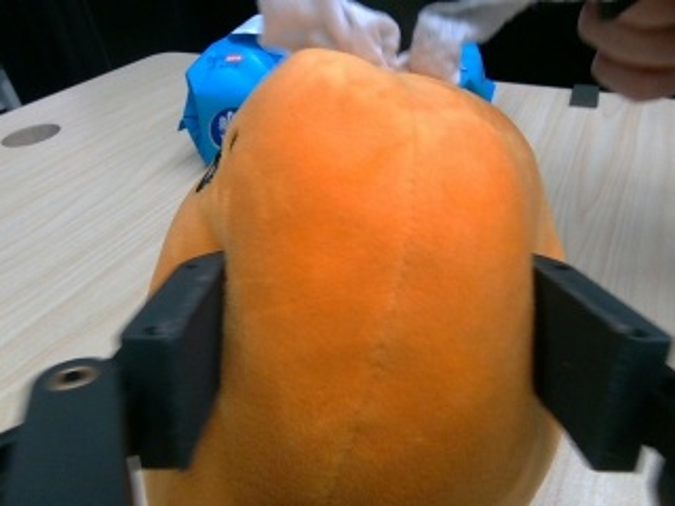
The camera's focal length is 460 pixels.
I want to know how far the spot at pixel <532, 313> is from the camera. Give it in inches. Approximately 3.3 inches
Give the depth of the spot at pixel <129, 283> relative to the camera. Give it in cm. Approximately 24.0 centimeters
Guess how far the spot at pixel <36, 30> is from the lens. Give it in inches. Approximately 60.0 inches
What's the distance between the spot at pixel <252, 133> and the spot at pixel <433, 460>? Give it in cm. Approximately 6.3 centimeters
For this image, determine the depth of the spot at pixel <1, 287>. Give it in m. Approximately 0.243 meters
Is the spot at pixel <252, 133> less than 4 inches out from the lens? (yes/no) Yes
